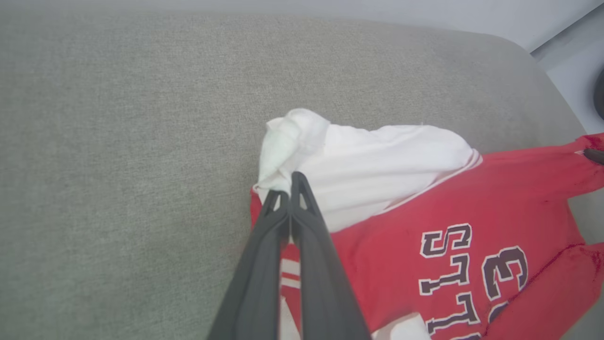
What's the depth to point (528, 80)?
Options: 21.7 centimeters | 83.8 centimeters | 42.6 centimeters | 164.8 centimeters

42.6 centimeters

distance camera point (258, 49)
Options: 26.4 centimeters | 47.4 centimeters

26.4 centimeters

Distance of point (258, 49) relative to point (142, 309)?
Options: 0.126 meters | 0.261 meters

0.261 meters

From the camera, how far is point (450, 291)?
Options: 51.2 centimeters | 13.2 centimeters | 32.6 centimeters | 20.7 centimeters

20.7 centimeters

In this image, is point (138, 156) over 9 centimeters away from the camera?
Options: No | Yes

Yes

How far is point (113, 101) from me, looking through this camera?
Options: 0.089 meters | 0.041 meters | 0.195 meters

0.195 meters

